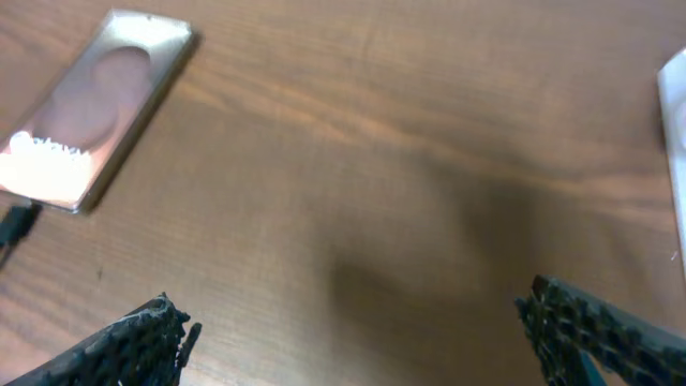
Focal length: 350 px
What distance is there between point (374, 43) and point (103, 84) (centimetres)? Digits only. 20.4
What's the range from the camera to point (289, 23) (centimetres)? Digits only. 28.4
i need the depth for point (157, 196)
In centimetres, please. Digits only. 21.7
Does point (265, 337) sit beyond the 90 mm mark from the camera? yes
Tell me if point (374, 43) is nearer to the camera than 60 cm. yes
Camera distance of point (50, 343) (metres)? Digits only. 0.180
